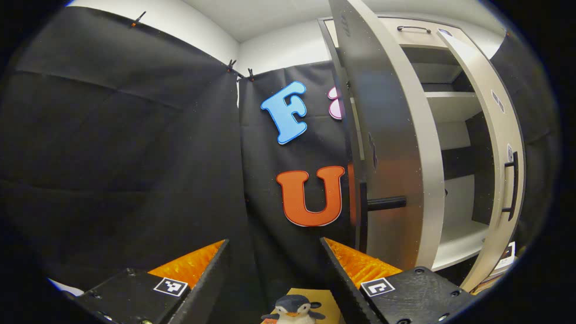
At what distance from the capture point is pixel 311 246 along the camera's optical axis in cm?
86.9

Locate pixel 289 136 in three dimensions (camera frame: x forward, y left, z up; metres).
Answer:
(0.988, -0.009, 0.154)

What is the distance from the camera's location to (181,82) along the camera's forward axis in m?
0.650

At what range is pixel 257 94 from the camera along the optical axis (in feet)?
3.538

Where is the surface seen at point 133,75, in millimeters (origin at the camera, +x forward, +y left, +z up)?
(432, 542, 350)

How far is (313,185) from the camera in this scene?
92.2cm

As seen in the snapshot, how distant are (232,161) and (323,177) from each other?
46.0 centimetres

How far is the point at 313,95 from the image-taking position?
972 millimetres

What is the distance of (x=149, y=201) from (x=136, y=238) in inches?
6.44

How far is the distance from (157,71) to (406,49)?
0.838 meters

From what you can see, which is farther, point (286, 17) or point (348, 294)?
point (286, 17)

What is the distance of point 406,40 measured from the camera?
1.004 feet

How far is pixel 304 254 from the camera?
871 millimetres

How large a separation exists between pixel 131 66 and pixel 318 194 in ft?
3.386

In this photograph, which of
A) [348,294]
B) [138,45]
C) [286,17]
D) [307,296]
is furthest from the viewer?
[286,17]

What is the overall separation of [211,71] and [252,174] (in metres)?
0.661

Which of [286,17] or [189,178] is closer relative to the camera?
[189,178]

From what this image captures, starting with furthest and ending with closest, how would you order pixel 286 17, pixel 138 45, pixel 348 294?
pixel 286 17 → pixel 138 45 → pixel 348 294

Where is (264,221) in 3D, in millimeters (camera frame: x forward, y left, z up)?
(943, 119, -355)

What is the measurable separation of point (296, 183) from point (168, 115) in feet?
2.265

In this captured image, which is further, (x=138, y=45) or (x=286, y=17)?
(x=286, y=17)

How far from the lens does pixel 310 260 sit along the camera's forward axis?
2.816 feet

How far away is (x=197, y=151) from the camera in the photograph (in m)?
0.739
